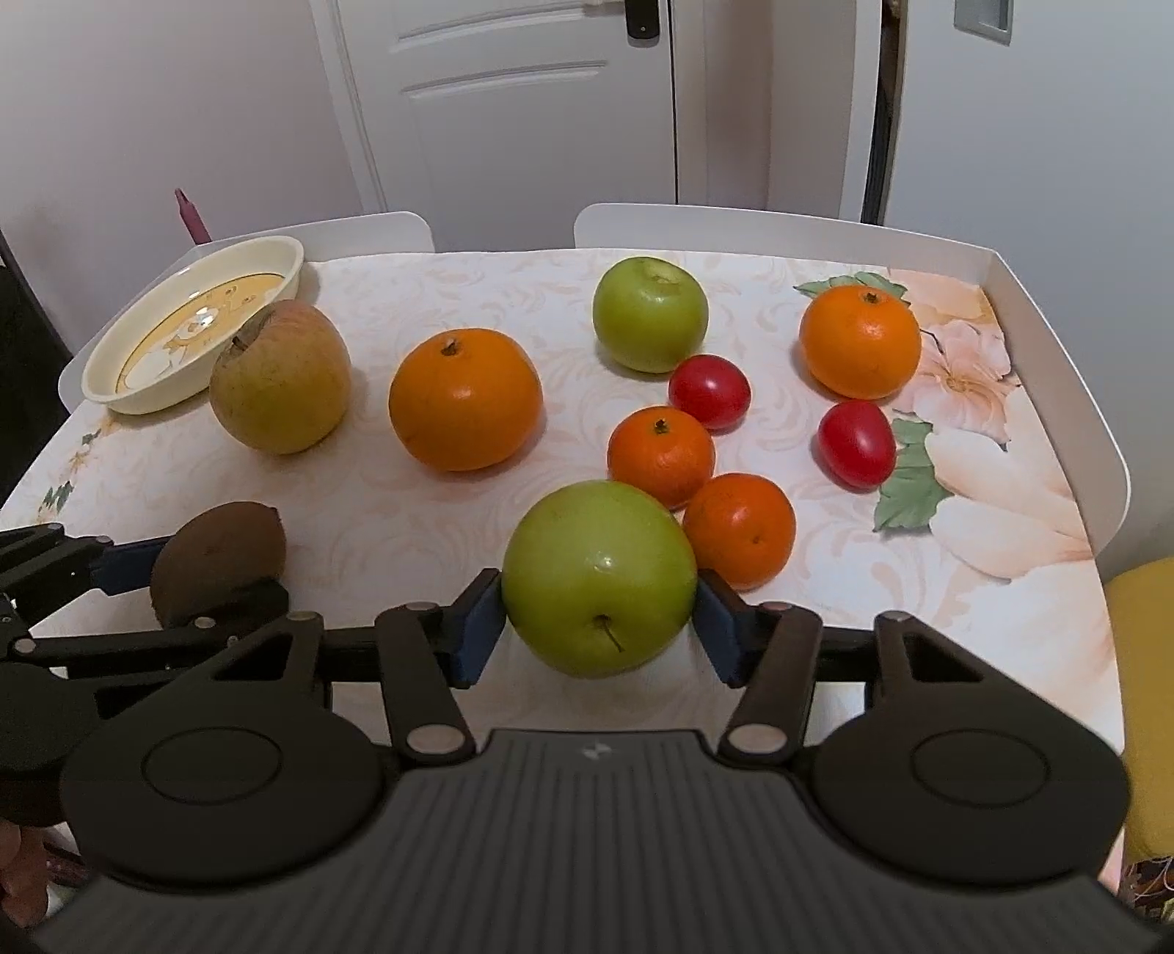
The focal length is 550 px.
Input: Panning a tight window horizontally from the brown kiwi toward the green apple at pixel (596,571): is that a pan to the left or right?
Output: right
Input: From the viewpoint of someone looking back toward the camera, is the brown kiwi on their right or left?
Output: right
